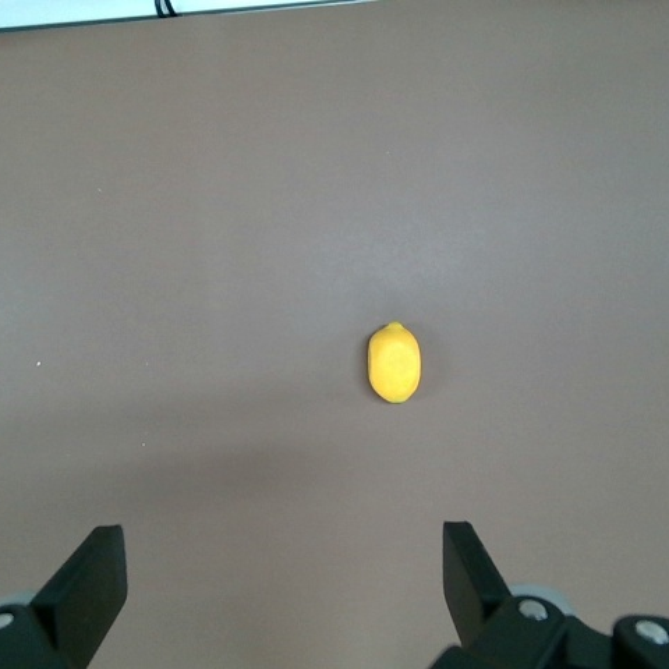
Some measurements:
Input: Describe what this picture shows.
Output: A yellow lemon, possibly artificial, rests on a plain grey-brown surface, with two black gripper fingers at the bottom edge of the view.
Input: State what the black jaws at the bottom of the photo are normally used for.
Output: They are used for grasping and holding objects.
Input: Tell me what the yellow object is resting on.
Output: A plain grey-brown surface.
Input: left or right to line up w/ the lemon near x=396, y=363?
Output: right
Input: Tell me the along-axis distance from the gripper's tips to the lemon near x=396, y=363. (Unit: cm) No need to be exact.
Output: 43 cm
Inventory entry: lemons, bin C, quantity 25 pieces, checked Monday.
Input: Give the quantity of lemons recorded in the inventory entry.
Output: The recorded quantity is 25 pieces.
